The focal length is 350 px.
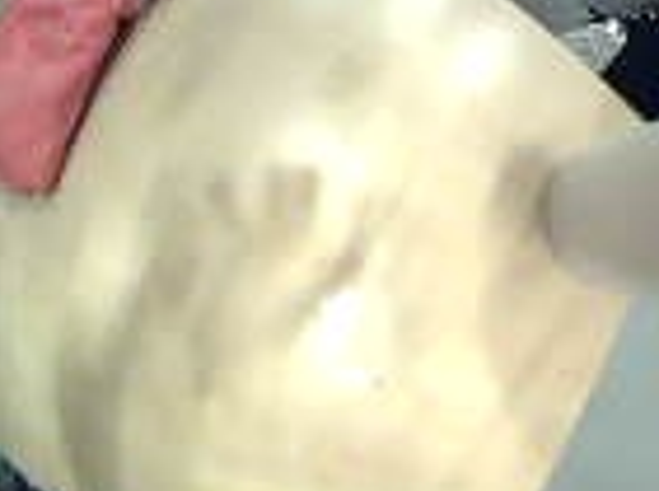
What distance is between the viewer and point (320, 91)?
0.318 m

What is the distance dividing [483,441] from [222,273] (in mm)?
312

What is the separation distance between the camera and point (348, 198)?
0.321 meters

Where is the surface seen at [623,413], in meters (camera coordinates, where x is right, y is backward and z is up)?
(0.656, -0.572, -0.424)

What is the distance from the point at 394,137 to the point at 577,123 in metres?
0.207

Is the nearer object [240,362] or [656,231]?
[656,231]

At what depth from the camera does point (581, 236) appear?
24.8 centimetres

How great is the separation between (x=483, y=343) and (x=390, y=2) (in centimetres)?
35.5

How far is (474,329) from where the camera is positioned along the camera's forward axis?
12.65 inches

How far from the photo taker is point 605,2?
0.730m

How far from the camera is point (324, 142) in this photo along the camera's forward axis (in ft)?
1.051

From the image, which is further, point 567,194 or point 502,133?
point 502,133

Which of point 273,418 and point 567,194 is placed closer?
point 567,194

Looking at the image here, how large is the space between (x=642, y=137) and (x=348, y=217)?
25.9 centimetres

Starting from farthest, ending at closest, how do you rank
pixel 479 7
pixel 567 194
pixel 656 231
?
pixel 479 7
pixel 567 194
pixel 656 231

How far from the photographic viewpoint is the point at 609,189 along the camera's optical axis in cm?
20.9

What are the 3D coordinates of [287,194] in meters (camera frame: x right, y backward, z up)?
(-0.037, -0.323, 0.043)

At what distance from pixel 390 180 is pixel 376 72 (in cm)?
10.2

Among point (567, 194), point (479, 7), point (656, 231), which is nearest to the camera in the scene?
point (656, 231)

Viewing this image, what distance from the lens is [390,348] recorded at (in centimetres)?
32.5

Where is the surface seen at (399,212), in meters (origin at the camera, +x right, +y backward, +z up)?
(0.061, -0.319, 0.030)

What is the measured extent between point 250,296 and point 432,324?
0.167 metres

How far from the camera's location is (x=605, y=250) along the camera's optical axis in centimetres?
22.0
